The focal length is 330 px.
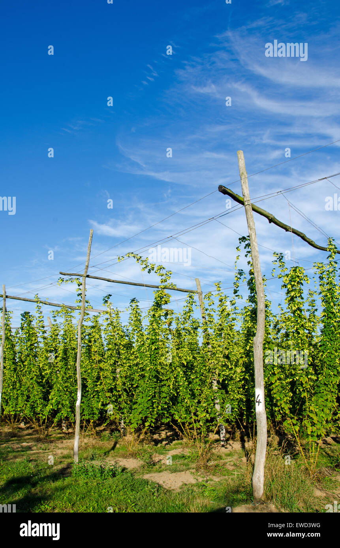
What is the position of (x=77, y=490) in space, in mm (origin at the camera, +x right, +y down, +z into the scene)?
(-2577, 6025, 9227)

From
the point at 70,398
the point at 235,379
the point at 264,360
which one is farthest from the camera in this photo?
the point at 70,398

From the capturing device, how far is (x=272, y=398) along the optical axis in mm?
13062

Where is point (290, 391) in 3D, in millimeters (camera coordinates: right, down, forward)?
(4358, 4279, 12062)

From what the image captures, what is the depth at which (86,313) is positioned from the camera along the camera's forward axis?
1535 centimetres

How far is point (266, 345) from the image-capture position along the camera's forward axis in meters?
10.9

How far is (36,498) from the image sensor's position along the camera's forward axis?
28.4 ft

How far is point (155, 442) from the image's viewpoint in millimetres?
15656

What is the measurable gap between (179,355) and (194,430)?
2.96 meters

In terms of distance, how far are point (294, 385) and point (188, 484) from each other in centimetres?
531

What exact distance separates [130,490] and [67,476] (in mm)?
2658

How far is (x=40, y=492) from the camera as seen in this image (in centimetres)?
921

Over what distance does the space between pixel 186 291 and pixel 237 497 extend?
25.0 ft

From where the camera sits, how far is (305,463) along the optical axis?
32.8 ft

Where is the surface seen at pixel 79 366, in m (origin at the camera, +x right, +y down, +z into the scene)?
(-3.47, 3.54, 12.71)

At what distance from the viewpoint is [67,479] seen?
1018cm

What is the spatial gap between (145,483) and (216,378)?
15.3ft

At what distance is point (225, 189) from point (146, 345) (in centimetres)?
793

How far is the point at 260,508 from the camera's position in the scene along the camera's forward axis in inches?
311

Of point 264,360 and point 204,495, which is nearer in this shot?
point 204,495
